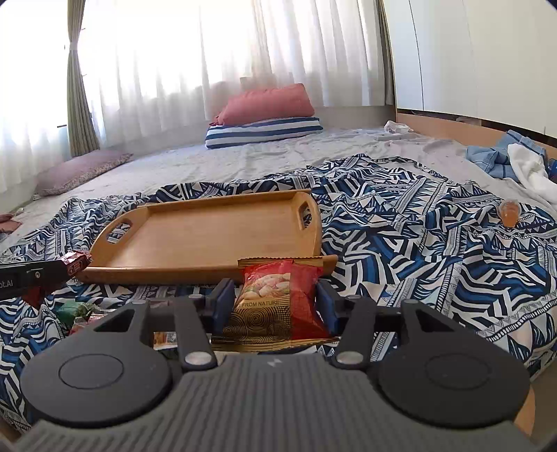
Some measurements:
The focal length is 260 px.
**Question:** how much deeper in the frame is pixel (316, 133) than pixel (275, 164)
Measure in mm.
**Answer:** 550 millimeters more distance.

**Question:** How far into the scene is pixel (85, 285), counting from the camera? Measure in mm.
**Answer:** About 299 millimeters.

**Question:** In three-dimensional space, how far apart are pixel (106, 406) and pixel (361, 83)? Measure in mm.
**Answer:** About 1920 millimeters apart.

